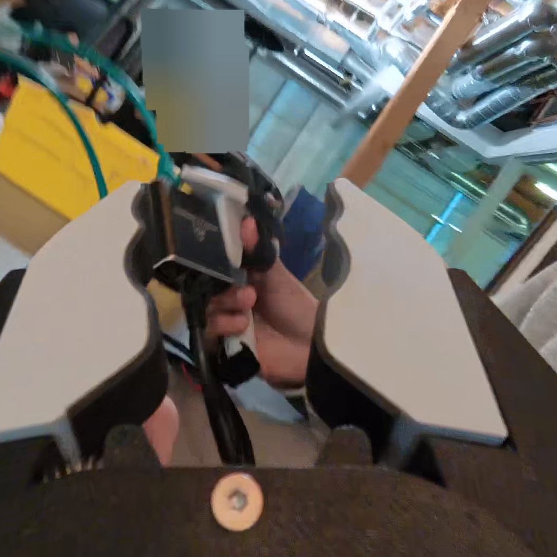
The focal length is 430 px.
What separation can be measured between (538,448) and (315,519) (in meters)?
0.03

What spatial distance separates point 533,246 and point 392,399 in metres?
1.03

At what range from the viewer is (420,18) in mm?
3810

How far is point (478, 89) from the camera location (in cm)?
354.0

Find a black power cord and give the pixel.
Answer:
(197, 333)

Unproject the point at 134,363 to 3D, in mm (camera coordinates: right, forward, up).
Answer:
(-24, 71, -13)

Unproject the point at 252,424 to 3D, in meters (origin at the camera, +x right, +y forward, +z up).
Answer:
(-0.023, 0.340, -0.102)

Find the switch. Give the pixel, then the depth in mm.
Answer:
(195, 229), 253 mm

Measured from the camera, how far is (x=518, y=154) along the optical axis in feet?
12.67

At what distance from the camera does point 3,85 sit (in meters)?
2.92

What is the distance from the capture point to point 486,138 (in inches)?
172.61

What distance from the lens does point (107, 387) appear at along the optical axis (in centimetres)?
6.8

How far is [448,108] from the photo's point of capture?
13.104 ft

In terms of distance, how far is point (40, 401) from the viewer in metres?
0.07
